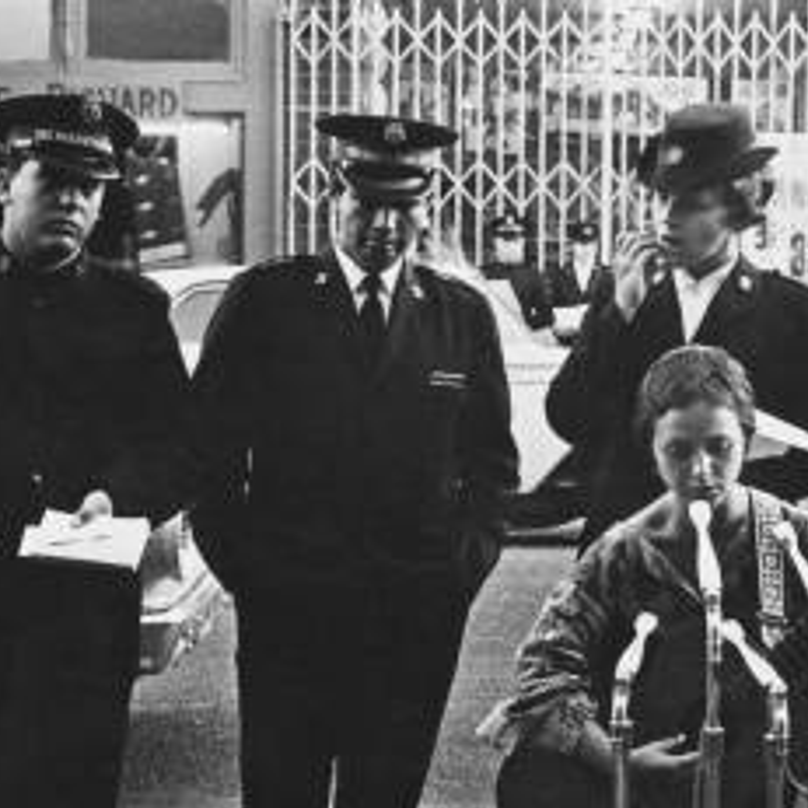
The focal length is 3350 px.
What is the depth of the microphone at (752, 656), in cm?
557.4
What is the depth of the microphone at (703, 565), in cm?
567.2
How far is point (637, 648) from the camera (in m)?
5.582
